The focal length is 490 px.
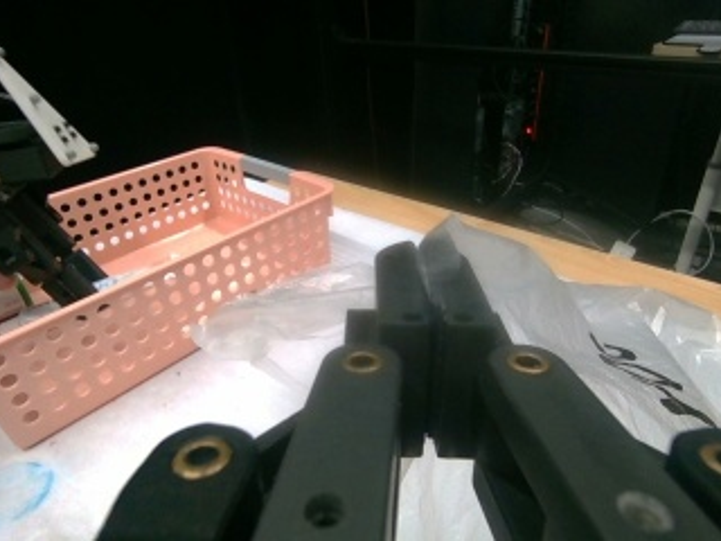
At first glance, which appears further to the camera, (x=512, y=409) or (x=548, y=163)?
(x=548, y=163)

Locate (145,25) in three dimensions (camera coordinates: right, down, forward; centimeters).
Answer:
(-50.2, -57.2, 115.5)

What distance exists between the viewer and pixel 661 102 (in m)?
1.52

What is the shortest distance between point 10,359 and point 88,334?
0.04m

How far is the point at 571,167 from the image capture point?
1.92 metres

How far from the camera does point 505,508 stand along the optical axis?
0.07 meters

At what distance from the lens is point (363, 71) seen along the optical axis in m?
1.45

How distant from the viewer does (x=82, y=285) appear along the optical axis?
0.35 metres

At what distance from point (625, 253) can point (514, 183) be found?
53.5 centimetres

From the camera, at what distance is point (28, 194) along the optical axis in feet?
1.12

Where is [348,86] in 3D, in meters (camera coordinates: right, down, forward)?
(-0.036, -0.556, 1.482)

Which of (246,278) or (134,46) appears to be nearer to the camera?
(246,278)

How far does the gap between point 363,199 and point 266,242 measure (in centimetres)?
26.7

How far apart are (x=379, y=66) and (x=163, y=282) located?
4.126ft

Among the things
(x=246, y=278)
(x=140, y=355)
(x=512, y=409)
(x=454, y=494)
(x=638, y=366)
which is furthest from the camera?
(x=246, y=278)

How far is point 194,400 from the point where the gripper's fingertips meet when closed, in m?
0.26

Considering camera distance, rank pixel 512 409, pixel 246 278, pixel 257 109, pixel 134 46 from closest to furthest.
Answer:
pixel 512 409
pixel 246 278
pixel 134 46
pixel 257 109

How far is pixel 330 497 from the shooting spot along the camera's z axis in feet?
0.16

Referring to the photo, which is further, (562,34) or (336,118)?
(562,34)

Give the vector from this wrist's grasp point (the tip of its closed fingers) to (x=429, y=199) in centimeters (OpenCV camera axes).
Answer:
(21.9, -24.5, 152.6)

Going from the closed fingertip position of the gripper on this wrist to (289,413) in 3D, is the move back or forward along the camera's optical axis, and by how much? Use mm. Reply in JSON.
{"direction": "forward", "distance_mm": 203}

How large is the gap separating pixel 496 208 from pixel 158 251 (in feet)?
5.51

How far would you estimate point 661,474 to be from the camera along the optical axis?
5.0 cm

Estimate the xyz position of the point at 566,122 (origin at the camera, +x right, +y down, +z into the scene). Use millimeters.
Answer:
(808, -578, 1884)

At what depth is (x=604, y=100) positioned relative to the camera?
170.4cm

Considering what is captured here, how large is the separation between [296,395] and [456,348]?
265 millimetres

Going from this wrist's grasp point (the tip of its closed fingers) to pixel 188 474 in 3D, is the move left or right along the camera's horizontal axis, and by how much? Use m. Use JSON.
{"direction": "left", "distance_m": 0.032}
